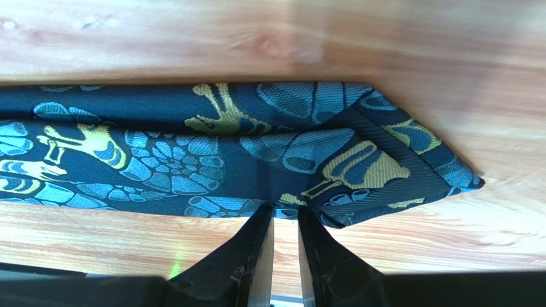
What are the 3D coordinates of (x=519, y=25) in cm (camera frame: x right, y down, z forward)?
(4.6, -2.4, 6.7)

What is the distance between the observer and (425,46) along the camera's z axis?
7.4cm

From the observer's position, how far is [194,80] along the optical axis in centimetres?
9.3

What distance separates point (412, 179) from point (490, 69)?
3.9 cm

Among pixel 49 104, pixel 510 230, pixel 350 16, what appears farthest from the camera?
pixel 510 230

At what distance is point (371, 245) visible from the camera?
0.172 meters

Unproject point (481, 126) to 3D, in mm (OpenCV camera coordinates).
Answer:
(54, -7, 91)

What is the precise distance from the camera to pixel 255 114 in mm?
93

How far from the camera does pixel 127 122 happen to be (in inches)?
4.02

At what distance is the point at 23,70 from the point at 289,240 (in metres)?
0.128

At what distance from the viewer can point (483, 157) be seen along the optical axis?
0.102 metres

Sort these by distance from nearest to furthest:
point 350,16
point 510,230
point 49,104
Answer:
point 350,16 → point 49,104 → point 510,230

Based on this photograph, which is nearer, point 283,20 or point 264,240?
point 283,20

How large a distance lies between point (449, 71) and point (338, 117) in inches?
1.06

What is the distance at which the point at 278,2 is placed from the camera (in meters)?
0.071

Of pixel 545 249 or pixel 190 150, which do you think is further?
pixel 545 249

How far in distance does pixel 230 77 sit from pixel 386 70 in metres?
0.037

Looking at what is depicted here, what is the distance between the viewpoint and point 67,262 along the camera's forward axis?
28.5 centimetres

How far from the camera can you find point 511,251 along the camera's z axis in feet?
0.513

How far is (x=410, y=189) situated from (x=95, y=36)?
0.094 metres

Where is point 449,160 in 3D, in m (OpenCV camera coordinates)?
(0.049, 0.002, 0.099)

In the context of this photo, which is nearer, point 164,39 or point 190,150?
point 164,39
